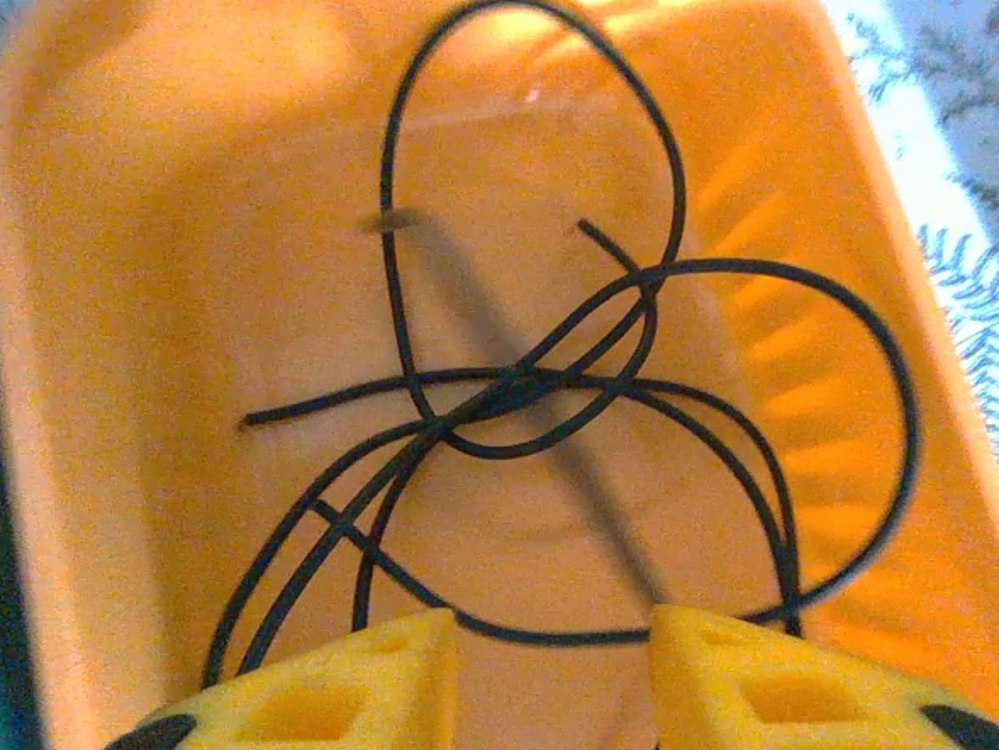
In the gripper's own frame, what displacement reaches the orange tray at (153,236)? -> left 92 mm, up 39 mm, forward 85 mm
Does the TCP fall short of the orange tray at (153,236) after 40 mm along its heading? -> yes
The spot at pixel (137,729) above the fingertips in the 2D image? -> no
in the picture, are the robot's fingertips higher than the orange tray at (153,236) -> no
